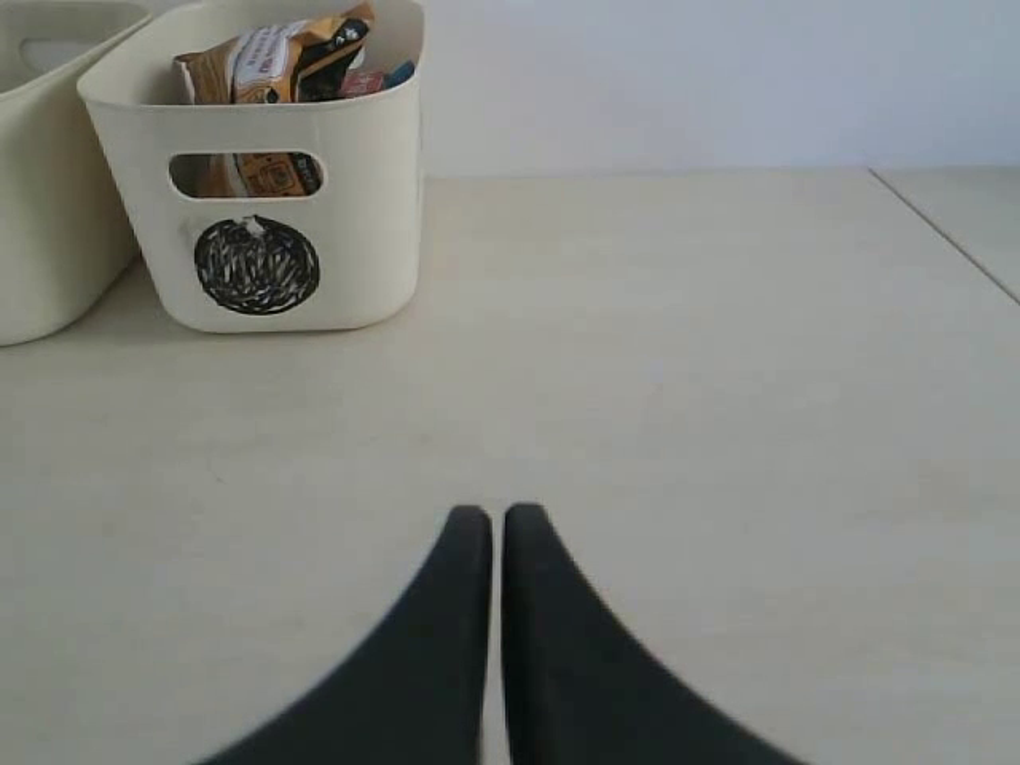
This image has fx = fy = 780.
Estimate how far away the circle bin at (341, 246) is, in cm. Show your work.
Physical span ≈ 16.2 cm
Edges: (112, 166), (421, 166)
Apparent span = 421 - 112 = 309 px
Distance = focal length × physical span / apparent span = 780 × 16.2 / 309 = 40.9 cm
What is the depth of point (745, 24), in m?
0.61
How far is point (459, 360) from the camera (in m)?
0.46
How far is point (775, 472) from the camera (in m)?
0.38
